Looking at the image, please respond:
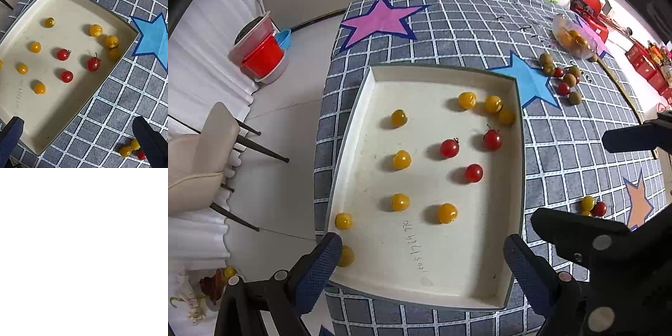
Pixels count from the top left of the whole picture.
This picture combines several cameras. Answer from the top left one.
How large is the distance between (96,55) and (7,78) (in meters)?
0.191

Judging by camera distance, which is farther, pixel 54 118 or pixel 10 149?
pixel 54 118

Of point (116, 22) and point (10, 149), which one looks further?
point (116, 22)

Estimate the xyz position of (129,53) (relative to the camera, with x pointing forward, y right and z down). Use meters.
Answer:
(0.236, 0.087, -0.058)

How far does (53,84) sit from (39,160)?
0.567 feet

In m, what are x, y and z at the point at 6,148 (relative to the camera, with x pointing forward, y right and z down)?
(0.072, -0.053, 0.046)

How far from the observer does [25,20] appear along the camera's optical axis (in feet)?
0.801

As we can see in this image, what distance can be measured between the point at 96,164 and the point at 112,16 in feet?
0.962

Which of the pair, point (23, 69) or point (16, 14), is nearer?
point (23, 69)

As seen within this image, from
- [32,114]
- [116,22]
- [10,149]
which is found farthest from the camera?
[32,114]

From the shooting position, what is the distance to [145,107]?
0.756ft

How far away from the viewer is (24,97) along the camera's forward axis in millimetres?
244

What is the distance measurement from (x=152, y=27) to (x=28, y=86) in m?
0.287

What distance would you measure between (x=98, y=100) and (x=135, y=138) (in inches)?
4.33

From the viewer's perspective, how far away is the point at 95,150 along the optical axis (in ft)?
0.770

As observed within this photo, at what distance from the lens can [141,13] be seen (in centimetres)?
23.6

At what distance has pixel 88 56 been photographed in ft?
0.782

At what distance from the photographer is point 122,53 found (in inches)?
8.89

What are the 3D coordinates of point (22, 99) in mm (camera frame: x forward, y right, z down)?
(244, -124, 31)

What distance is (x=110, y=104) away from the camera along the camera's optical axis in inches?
9.29

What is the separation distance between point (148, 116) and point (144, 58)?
4.50 inches

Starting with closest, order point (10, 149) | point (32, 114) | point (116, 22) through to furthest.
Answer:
point (10, 149) < point (116, 22) < point (32, 114)

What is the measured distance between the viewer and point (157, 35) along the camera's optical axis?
232 millimetres
